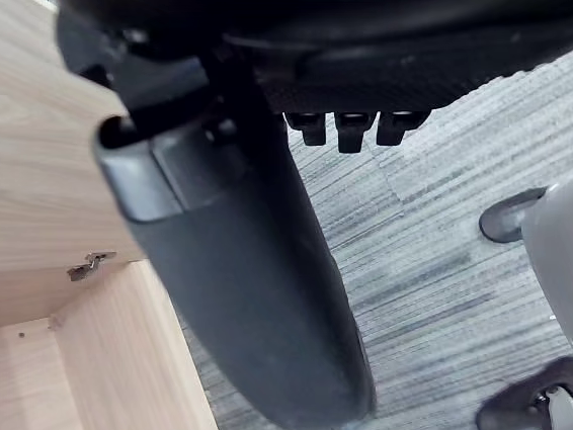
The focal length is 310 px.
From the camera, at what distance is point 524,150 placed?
1.607ft

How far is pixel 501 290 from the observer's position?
492 mm

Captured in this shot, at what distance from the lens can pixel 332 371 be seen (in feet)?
0.23

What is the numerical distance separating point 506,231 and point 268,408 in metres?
0.56

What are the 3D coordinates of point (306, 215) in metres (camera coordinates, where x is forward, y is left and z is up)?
(0.061, -0.004, 0.000)

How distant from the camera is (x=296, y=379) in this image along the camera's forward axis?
0.07 m

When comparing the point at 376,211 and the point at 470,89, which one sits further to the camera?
the point at 376,211

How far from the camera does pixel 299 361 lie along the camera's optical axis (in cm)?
6.5

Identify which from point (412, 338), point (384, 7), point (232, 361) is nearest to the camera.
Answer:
point (384, 7)

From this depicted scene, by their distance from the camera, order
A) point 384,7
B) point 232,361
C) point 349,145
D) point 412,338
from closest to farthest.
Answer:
point 384,7
point 232,361
point 349,145
point 412,338

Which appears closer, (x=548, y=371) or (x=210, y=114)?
(x=210, y=114)

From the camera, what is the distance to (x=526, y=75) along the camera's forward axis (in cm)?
49.2

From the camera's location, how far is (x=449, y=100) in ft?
0.22

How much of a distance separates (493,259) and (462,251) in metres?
0.05

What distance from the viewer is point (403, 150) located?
1.854 ft

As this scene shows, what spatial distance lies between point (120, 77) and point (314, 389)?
0.07 m

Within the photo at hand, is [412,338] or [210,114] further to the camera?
[412,338]

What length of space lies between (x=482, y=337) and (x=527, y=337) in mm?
66

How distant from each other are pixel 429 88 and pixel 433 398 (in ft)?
2.03

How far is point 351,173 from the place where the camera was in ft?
1.98

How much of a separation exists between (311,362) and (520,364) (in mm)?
592

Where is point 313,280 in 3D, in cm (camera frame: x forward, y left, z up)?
(6.1, -0.5, -1.3)

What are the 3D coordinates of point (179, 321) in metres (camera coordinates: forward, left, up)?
(0.717, 0.242, -0.241)
